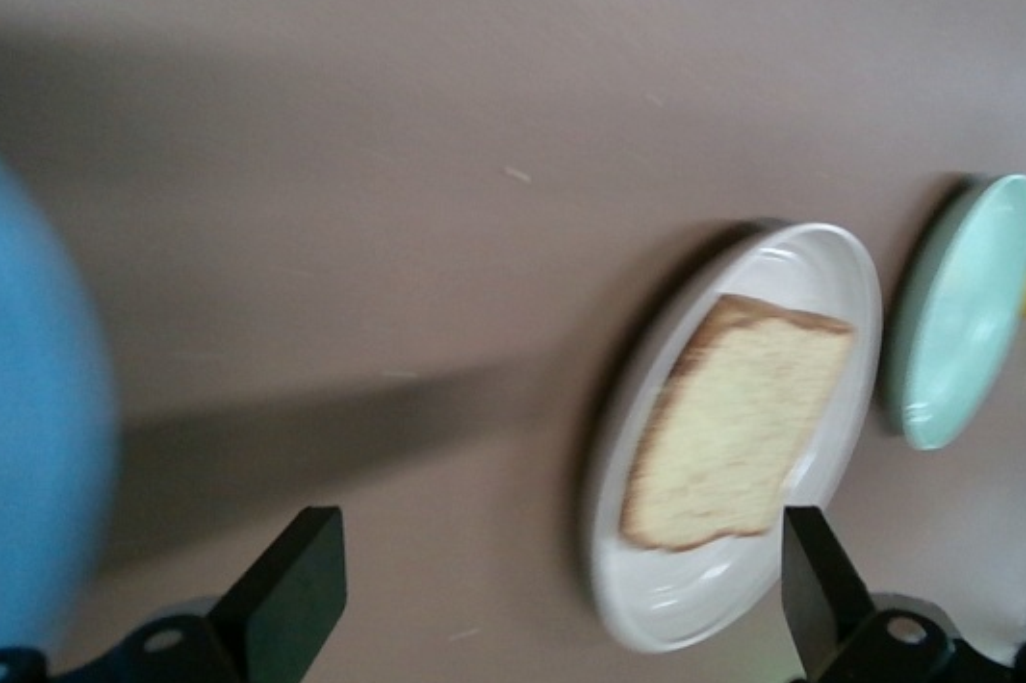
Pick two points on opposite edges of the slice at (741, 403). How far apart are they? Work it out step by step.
Real size ≈ 11.4 cm
Endpoints: (676, 549), (784, 309)
Size in the image = sqrt((784 - 676)^2 + (549 - 309)^2) = 263 px
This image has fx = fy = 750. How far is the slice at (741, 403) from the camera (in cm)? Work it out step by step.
Distance from the camera = focal length * real size / size in the image = 750 * 11.4 / 263 = 32.5 cm
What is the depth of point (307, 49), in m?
0.171
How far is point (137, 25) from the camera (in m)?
0.146
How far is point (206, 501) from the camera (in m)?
0.183
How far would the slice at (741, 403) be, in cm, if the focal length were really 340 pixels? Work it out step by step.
Distance from the camera = focal length * real size / size in the image = 340 * 11.4 / 263 = 14.7 cm
